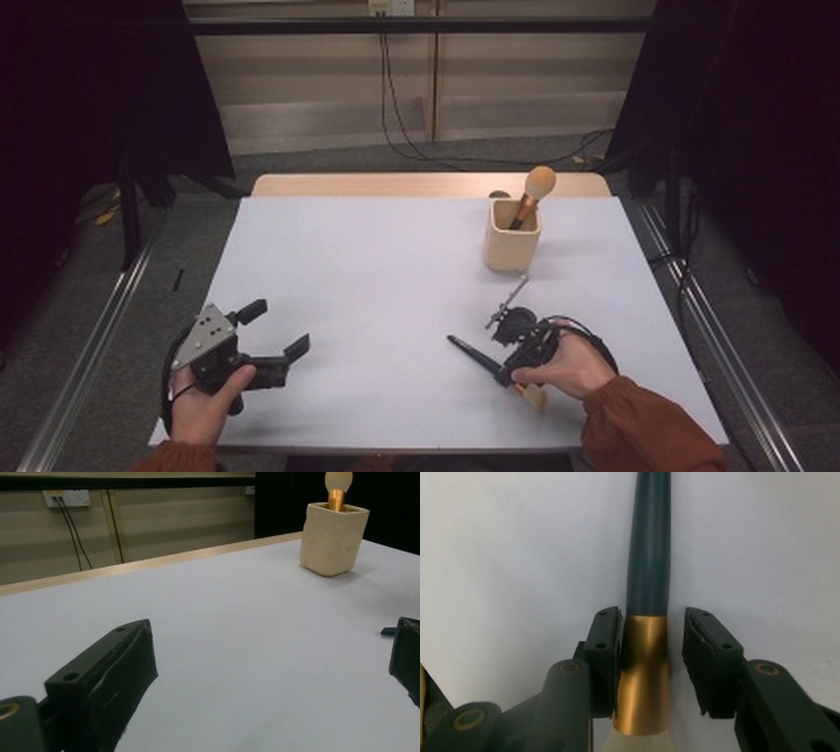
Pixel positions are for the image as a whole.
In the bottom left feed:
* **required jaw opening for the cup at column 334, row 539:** 98mm.
